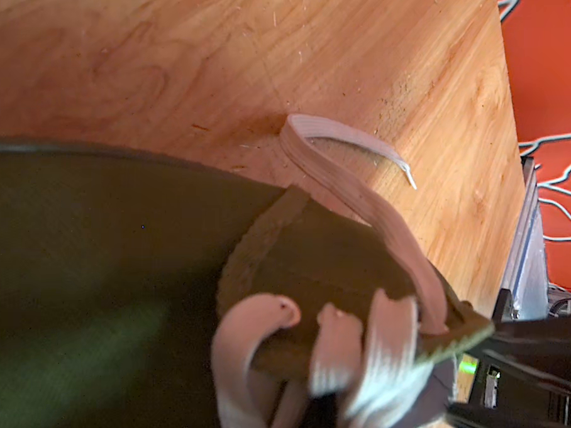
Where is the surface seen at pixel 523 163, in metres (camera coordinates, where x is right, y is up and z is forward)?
(0.361, 0.071, 0.588)

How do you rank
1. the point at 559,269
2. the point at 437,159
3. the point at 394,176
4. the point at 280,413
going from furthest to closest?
the point at 559,269 → the point at 437,159 → the point at 394,176 → the point at 280,413

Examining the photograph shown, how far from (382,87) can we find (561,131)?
43.9 cm

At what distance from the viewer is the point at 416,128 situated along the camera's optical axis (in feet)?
0.903

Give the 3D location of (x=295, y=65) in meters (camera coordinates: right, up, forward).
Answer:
(0.006, 0.062, 0.183)

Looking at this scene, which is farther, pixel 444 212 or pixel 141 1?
pixel 444 212

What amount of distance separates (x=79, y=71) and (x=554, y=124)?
0.597 metres

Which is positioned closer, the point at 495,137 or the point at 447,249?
the point at 447,249

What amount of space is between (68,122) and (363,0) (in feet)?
0.534

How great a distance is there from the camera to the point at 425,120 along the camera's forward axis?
28.5 cm

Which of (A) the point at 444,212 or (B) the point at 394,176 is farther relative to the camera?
(A) the point at 444,212

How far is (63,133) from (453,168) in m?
0.291

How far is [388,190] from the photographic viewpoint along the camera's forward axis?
0.252 m

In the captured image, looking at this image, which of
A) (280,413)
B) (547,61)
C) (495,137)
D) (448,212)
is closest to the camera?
(280,413)

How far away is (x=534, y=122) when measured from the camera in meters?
0.544

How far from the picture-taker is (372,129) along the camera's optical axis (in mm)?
234

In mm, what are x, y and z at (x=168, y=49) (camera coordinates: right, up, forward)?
(-36, 50, 139)

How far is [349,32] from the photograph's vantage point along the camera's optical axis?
0.688 feet

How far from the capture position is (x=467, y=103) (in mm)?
350

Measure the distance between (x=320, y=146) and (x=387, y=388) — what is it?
13.3 cm

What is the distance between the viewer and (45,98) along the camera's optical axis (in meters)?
0.116

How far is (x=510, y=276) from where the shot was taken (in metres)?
0.489

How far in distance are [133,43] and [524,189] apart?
1.797 feet
